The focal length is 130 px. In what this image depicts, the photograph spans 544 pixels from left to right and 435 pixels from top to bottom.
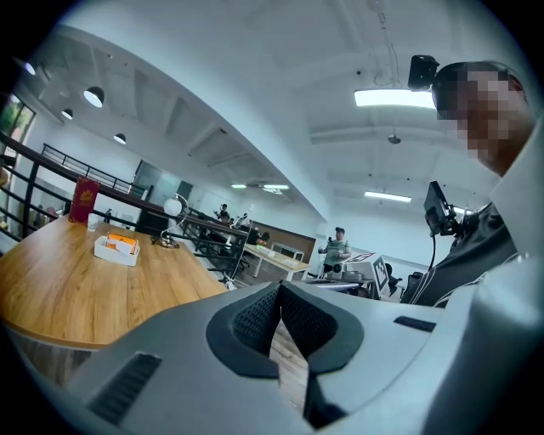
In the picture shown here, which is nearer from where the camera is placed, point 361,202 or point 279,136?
point 279,136

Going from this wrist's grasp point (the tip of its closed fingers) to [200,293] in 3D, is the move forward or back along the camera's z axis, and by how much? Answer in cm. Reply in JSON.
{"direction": "forward", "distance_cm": 40.1}

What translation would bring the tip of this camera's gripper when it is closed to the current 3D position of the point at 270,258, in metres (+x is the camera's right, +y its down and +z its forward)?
(-0.105, 0.623, 1.936)

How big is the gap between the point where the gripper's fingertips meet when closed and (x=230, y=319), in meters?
0.063

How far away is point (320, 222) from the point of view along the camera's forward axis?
482.2cm

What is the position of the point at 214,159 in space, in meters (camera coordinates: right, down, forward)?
(-2.785, -2.628, 5.158)

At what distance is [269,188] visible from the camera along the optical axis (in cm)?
530.0

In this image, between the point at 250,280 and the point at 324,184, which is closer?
the point at 250,280

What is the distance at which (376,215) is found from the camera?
3.775 m

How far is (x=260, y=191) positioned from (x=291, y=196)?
1712 millimetres

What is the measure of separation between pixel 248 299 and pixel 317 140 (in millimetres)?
3414

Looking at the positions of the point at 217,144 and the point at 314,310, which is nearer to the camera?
the point at 314,310

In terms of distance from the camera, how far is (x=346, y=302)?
0.224 feet

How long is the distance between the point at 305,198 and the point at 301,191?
0.306 metres

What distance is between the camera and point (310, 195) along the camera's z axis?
3202mm

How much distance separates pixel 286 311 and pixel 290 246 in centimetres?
535.8

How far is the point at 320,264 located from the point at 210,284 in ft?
14.568

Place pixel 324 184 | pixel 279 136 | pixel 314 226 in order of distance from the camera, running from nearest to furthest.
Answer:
pixel 279 136
pixel 324 184
pixel 314 226

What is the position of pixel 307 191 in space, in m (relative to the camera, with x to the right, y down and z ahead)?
(0.745, -0.635, 3.043)

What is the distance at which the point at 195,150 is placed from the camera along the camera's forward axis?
4.688 m

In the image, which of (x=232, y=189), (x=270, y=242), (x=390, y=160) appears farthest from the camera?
(x=232, y=189)

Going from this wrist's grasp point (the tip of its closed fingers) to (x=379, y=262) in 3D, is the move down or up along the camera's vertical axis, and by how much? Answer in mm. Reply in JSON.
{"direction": "down", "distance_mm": 30}

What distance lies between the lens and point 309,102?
1998 mm

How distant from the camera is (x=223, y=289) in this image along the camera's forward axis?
647 millimetres

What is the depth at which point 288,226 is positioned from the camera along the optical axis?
538.1 centimetres

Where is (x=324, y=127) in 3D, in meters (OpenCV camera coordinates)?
(1.076, -2.055, 2.458)

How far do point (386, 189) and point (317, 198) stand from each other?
2332 millimetres
